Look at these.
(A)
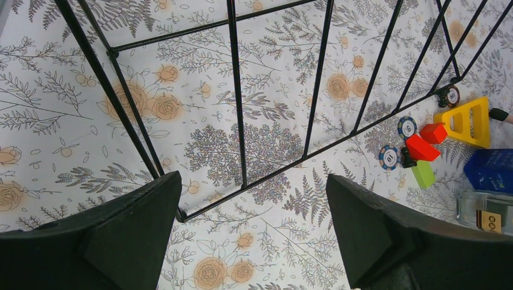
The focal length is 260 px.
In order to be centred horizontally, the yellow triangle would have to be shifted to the left.
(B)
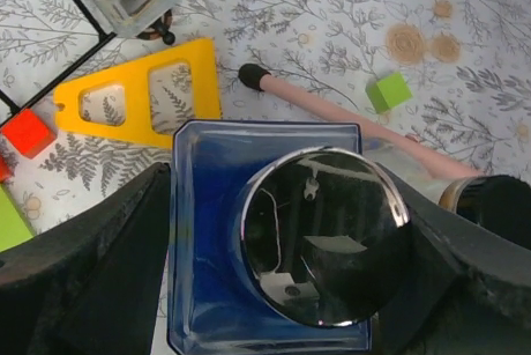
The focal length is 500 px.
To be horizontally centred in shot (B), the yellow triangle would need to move right.
